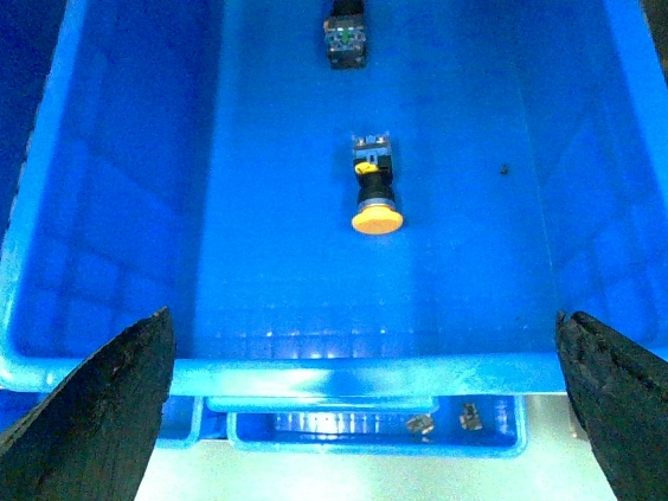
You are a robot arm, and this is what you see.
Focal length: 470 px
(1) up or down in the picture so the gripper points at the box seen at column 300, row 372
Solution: down
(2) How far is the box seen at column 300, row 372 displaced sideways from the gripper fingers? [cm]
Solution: left by 1.8
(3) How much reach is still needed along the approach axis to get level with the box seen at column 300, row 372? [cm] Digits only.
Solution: 6.5
